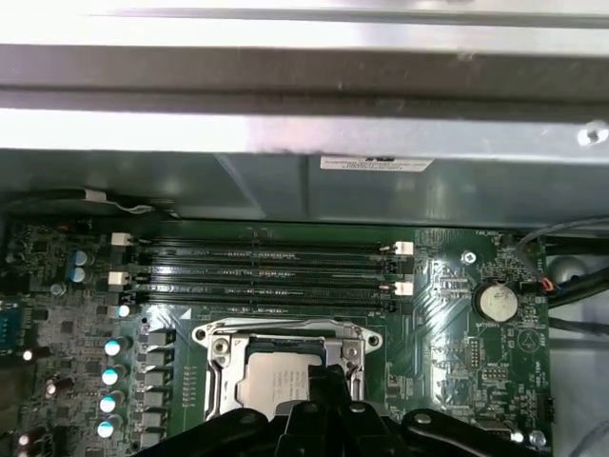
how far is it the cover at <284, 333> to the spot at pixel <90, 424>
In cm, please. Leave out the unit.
12

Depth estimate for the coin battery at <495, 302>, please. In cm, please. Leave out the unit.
20

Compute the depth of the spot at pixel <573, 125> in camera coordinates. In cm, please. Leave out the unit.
6

